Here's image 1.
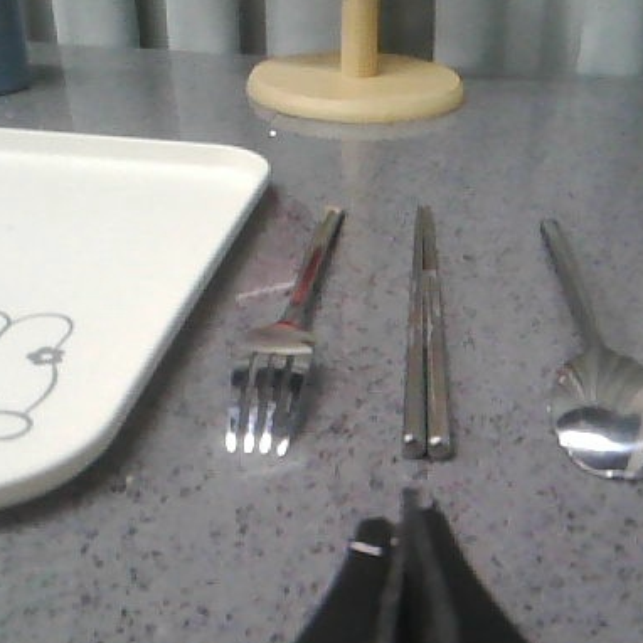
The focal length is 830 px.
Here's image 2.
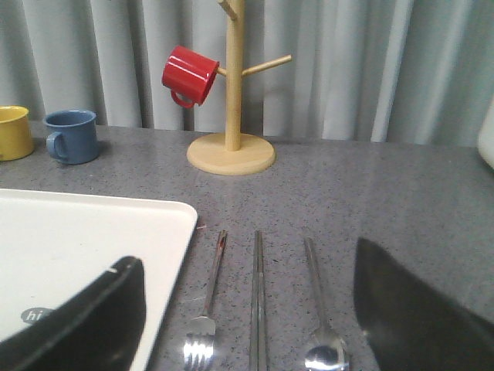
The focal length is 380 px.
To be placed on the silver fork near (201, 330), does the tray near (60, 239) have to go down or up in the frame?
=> down
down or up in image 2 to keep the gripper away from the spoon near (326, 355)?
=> up
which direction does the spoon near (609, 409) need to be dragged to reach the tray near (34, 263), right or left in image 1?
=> left
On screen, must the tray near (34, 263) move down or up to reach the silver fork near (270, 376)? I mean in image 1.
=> down
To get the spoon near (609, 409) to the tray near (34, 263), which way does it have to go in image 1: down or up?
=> up
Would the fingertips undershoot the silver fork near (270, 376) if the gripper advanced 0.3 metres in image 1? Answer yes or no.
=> no
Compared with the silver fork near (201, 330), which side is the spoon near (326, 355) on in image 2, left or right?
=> right
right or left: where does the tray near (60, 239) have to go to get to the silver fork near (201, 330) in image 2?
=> right
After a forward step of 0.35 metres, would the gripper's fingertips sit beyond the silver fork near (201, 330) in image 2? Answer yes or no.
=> yes
